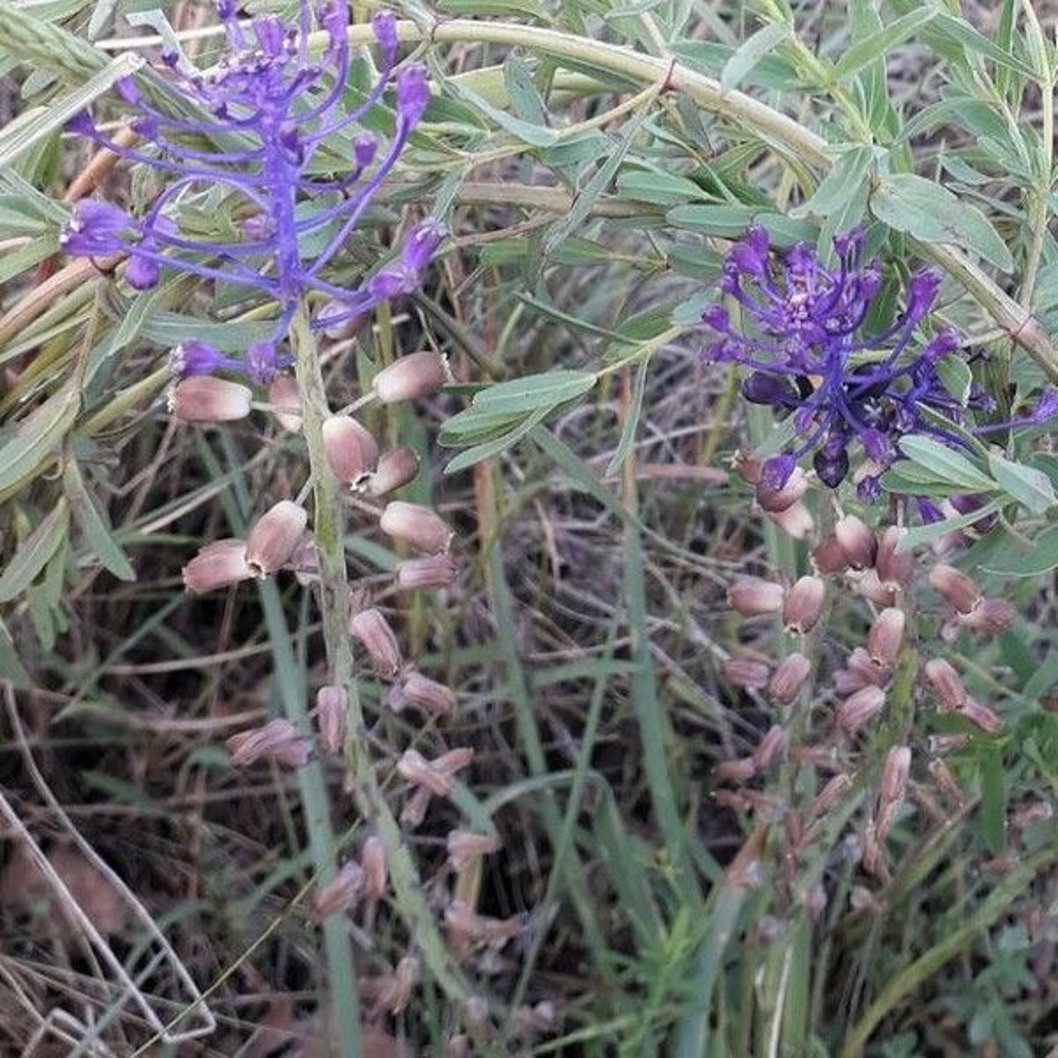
Give me the depth of the tan seed capsule seen at (208,401). Use mm. Return JSON. -> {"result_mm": 243}
So how far away from us is the green leaf seen at (937,217) in this picture? Use mm. Return JSON. -> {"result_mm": 230}
How far is the pale pink bud seen at (270,745) from where the picture was taken? Use mm. Return JSON. -> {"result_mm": 259}
